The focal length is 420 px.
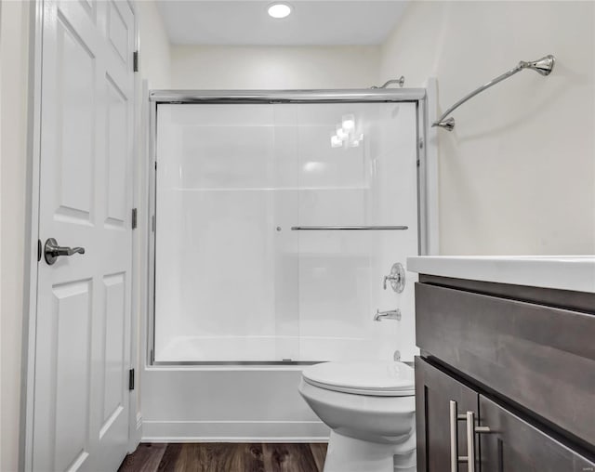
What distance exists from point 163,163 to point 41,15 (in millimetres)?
1122

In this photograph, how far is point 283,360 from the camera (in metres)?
2.08

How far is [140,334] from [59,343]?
0.86 m

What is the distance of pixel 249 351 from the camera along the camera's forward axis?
2129 millimetres

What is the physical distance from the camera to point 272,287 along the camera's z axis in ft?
7.38

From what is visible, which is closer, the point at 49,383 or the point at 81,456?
the point at 49,383

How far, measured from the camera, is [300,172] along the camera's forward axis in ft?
7.35

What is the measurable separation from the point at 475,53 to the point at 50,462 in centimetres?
196

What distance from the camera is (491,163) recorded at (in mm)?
1546

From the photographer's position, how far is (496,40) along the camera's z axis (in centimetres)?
151

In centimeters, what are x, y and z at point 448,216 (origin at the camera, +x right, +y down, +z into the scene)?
(70, -9, 195)

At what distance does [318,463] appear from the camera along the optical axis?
1746 mm

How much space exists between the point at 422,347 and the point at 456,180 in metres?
1.15

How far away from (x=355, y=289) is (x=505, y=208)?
937 mm

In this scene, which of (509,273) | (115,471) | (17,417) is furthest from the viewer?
(115,471)

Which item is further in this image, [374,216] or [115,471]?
[374,216]

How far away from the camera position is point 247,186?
226cm

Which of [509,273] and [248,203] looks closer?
[509,273]

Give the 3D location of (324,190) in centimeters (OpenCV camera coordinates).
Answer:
(15, -24, 225)

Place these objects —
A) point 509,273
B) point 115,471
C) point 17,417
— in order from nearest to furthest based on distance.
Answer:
point 509,273 < point 17,417 < point 115,471

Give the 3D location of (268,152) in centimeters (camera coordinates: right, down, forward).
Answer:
(-16, -44, 224)

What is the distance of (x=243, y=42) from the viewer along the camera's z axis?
301cm

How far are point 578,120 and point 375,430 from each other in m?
1.07
